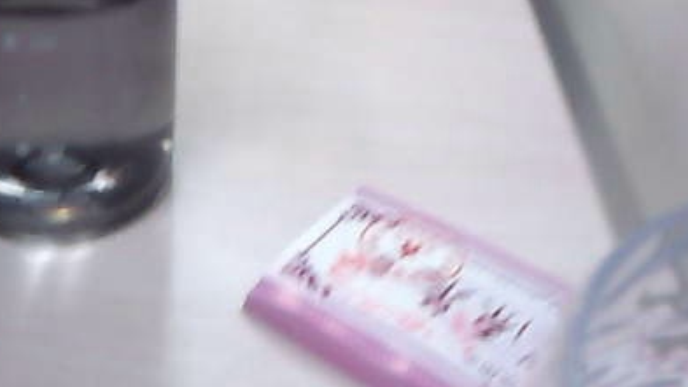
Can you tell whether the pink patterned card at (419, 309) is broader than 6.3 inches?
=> no
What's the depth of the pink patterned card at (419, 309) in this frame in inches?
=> 8.0
